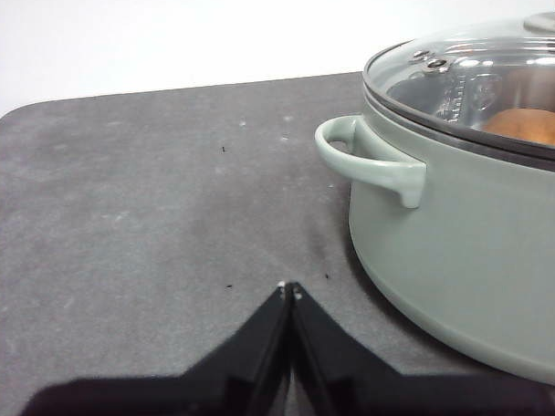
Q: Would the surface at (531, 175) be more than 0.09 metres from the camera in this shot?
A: yes
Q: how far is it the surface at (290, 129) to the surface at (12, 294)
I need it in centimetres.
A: approximately 36.4 centimetres
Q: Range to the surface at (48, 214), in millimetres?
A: approximately 406 millimetres
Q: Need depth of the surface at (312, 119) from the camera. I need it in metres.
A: approximately 0.579 metres
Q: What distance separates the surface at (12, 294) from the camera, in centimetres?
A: approximately 31.4 centimetres
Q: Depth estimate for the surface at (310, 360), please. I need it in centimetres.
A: approximately 8.6 centimetres
